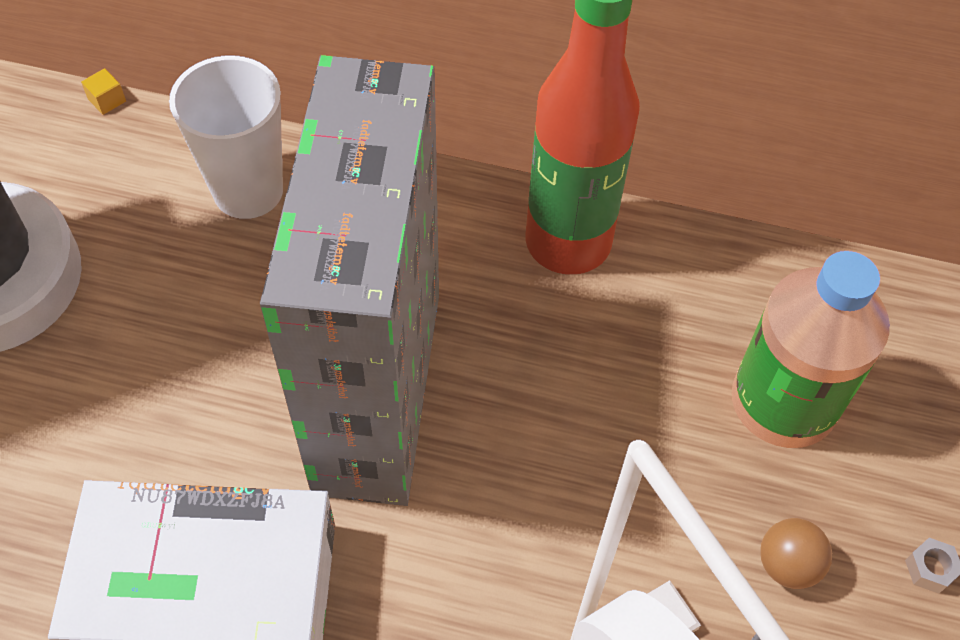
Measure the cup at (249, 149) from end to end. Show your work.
True span ≈ 10.8 cm
Edges: (206, 60), (276, 204)
Span in the image = √((276 - 206)² + (204 - 60)²) = 160 px
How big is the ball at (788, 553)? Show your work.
True span ≈ 3.9 cm
Edges: (760, 553), (831, 553)
Span in the image = 831 - 760 = 71 px
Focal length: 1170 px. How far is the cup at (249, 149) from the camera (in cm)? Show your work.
Depth = focal length × true span / span in the image = 1170 × 10.8 / 160 = 79.0 cm
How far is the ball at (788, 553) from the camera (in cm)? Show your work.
Depth = focal length × true span / span in the image = 1170 × 3.9 / 71 = 64.3 cm
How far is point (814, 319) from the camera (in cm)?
63.6
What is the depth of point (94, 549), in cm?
63.0
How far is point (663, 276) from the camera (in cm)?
79.2
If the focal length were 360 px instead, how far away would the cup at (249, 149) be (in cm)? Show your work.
Depth = focal length × true span / span in the image = 360 × 10.8 / 160 = 24.3 cm
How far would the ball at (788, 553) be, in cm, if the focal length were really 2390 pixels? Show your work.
Depth = focal length × true span / span in the image = 2390 × 3.9 / 71 = 131.3 cm
